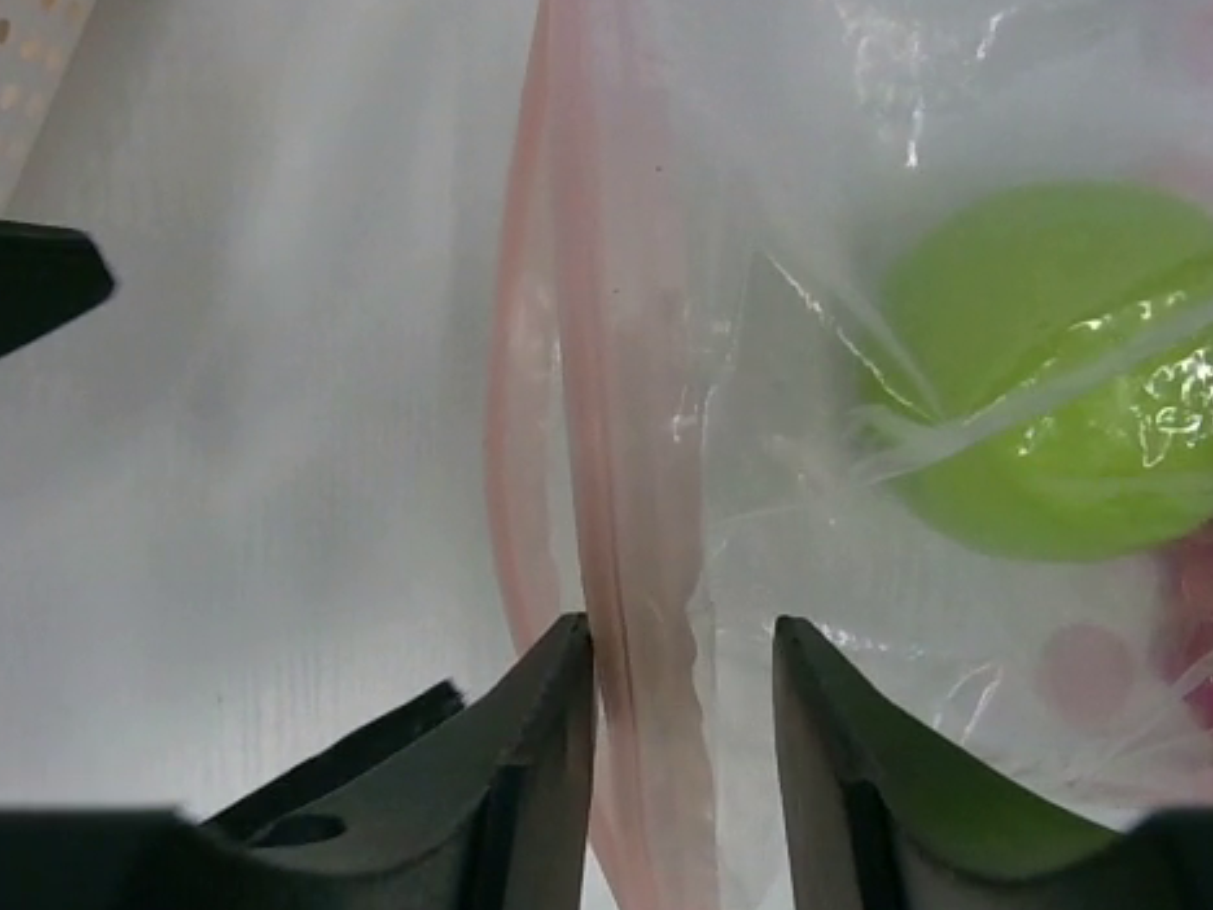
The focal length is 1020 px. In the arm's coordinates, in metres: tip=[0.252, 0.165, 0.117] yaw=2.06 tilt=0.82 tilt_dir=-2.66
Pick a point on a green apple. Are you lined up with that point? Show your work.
Green apple: at (1038, 278)
Spot straight below the gripper: (682, 635)
Offset right in the picture ≈ 0.079 m
Offset up in the picture ≈ 0.066 m
Picture right, in the arm's axes = (cos(yaw), sin(yaw)) = (cos(2.06), sin(2.06)) = (-0.470, 0.883)
Picture up, in the arm's axes = (-sin(yaw), cos(yaw)) = (-0.883, -0.470)
Move = offset right × picture right + offset up × picture up = 0.079 × (-0.470, 0.883) + 0.066 × (-0.883, -0.470) = (-0.095, 0.039) m
Goal = tip + move = (0.252, 0.165) + (-0.095, 0.039) = (0.157, 0.204) m
Distance to move = √((-0.095)² + 0.039²) = 0.103 m
Lined up (within 0.02 m)? 0.103 ≥ 0.02, so no
